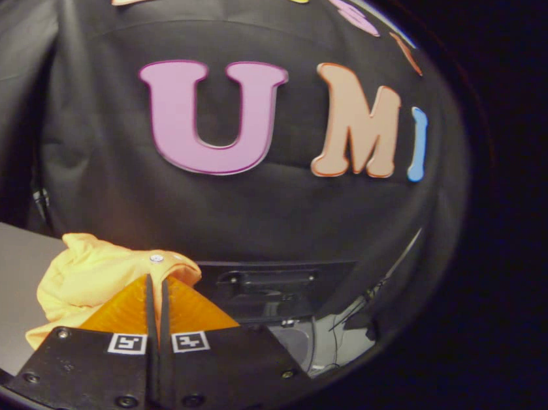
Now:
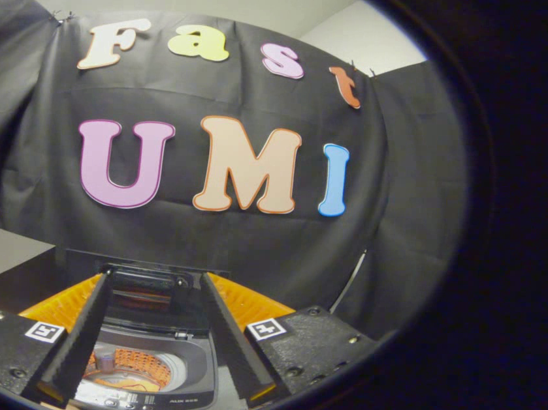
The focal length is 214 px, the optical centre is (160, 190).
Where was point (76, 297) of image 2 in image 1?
on the gripper
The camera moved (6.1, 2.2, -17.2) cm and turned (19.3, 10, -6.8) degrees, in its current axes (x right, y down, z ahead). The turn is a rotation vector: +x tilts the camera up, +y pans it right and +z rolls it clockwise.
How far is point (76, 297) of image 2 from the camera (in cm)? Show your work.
Match in image 1: it moves with the camera, so can't triangulate
Estimated depth ~ 10.2 cm
